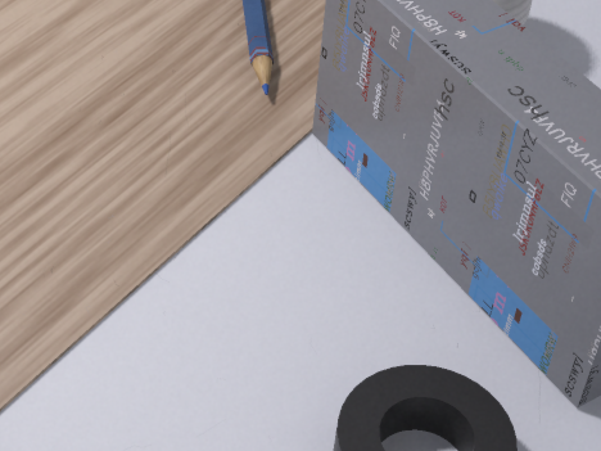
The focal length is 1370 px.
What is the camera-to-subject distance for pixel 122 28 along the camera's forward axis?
635 millimetres

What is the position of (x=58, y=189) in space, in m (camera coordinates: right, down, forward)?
(-0.099, -0.015, 0.558)

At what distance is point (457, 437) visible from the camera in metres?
0.481

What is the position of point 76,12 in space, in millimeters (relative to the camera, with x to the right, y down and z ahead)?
(-106, -101, 642)

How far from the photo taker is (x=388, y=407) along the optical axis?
0.471m

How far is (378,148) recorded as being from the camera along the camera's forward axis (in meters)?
0.552

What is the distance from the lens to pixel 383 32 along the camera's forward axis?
518 mm

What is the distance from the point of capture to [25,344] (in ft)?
1.640

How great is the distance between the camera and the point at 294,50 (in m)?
0.633

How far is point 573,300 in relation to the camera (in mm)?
478

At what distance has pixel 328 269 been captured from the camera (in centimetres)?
54.0
